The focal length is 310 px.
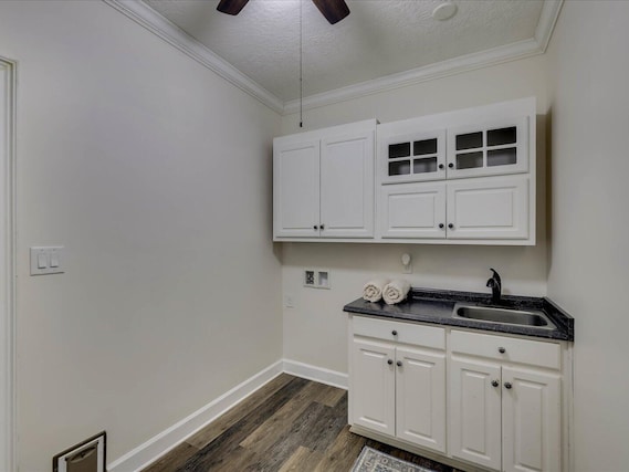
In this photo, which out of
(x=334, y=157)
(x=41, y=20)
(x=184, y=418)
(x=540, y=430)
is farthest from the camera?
(x=334, y=157)

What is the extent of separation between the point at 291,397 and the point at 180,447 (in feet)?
2.96

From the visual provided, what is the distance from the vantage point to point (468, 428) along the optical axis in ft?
5.77

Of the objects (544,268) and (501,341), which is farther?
(544,268)

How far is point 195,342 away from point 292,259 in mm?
1199

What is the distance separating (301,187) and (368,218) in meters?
0.65

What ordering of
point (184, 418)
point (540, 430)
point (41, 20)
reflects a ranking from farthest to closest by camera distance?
1. point (184, 418)
2. point (540, 430)
3. point (41, 20)

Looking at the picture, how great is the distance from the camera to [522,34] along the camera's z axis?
2.04 m

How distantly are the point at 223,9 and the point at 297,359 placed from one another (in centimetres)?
275

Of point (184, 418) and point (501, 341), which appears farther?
point (184, 418)

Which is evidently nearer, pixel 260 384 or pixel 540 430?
pixel 540 430

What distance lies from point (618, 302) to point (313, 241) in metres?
1.91

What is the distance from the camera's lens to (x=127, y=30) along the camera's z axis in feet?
5.57

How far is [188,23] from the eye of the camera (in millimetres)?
1896

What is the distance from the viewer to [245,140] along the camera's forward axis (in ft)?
8.49

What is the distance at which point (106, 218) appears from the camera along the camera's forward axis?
1.61 metres

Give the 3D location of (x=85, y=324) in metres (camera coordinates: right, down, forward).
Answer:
(-1.13, 0.44, 1.52)

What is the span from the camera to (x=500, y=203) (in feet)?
6.36

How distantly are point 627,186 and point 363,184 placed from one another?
4.95 ft

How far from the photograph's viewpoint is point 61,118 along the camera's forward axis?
4.65 feet

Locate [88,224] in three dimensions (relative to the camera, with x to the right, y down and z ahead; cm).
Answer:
(-112, -6, 153)

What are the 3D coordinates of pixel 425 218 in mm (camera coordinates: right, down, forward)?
(761, -123, 2151)

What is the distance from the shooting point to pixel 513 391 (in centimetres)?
165
